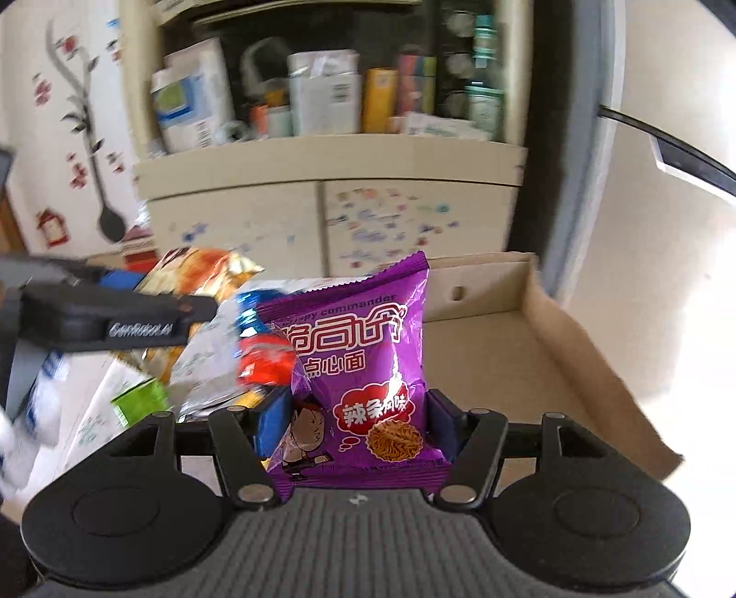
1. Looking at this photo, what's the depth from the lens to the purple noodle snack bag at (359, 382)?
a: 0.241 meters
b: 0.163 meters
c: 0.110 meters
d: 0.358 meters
c: 0.110 meters
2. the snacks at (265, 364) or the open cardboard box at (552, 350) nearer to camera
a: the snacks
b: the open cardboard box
a: the snacks
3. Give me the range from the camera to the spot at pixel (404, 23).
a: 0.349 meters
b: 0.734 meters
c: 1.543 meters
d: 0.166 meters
a: 0.349 meters
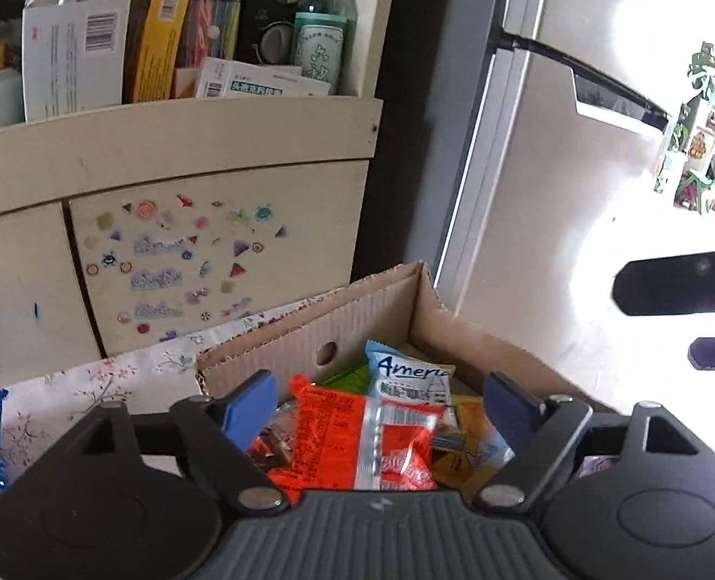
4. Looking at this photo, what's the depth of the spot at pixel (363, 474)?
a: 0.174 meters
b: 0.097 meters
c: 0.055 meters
a: 0.174 meters
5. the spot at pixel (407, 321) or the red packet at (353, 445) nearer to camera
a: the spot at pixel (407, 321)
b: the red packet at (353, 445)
b: the red packet at (353, 445)
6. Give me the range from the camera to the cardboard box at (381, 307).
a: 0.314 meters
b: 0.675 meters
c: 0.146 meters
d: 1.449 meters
a: 0.314 meters
